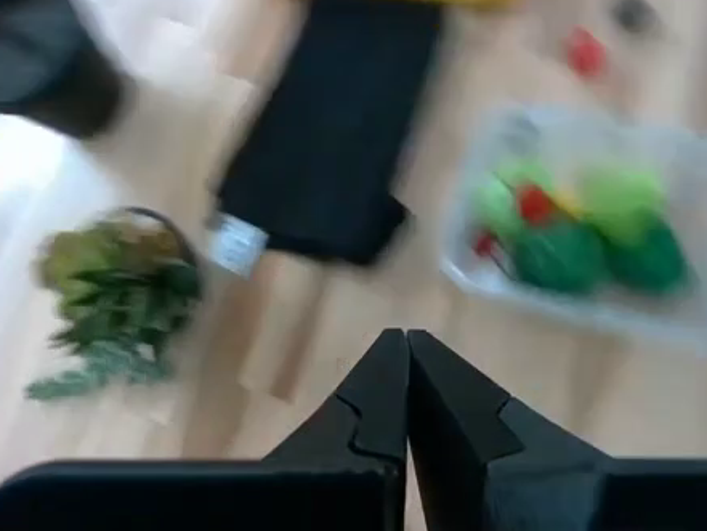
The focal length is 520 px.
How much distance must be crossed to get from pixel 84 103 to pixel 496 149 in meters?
0.337

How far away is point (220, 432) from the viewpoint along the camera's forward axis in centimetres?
40.3

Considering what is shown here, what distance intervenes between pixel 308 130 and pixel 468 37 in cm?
15.8

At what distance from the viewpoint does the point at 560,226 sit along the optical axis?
32.9cm

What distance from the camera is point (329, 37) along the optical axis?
456 mm

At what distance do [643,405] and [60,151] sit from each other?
0.536m

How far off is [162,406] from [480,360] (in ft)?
0.812

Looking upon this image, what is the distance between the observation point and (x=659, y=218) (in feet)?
1.054

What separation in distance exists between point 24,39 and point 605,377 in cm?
51.2

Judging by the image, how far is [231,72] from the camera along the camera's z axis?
479 mm

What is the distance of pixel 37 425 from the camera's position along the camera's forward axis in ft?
1.449

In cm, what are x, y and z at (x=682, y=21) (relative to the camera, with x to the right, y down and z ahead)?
(26.3, -19.5, 40.5)

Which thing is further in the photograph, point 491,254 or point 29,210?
point 29,210

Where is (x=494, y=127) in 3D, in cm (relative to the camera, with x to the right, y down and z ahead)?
(11.3, -11.1, 41.4)

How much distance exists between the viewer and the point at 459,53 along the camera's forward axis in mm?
436

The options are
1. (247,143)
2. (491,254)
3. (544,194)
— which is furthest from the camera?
(247,143)

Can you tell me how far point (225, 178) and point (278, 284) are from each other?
104mm

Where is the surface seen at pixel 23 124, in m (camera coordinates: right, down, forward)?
(-0.323, -0.138, 0.511)

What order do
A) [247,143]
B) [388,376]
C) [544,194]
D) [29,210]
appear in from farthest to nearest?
1. [29,210]
2. [247,143]
3. [544,194]
4. [388,376]

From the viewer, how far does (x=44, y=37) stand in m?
0.415

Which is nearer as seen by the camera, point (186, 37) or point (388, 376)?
point (388, 376)

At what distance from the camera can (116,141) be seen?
1.588ft

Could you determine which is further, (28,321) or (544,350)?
(28,321)
